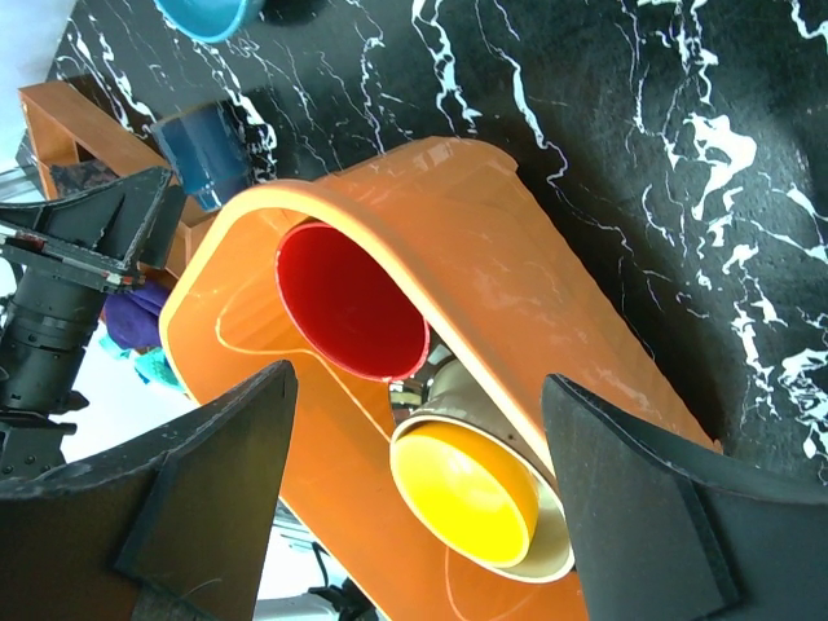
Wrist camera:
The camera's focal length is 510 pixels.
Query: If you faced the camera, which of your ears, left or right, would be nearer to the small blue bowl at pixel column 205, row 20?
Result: right
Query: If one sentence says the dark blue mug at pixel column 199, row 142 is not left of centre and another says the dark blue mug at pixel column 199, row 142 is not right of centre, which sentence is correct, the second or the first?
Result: the second
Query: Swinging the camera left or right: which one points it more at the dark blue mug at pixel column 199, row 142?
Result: left
